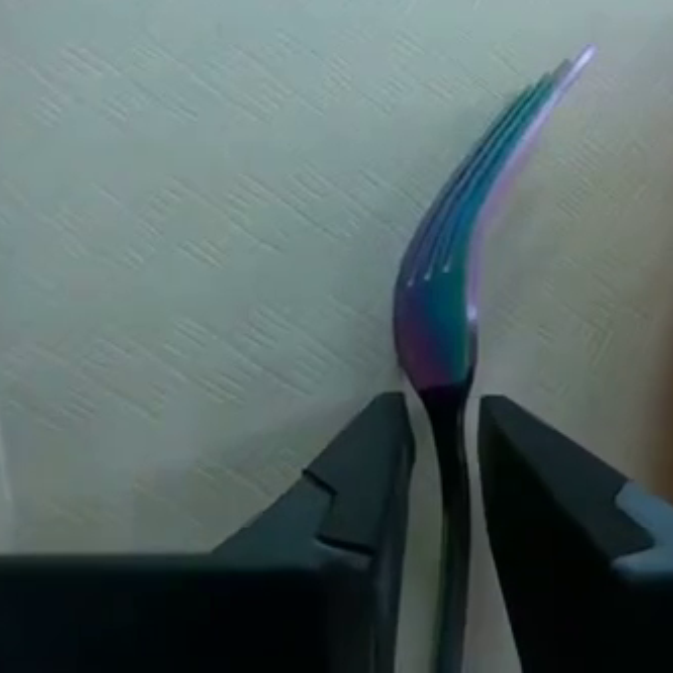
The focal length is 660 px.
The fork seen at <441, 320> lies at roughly four inches from the camera.
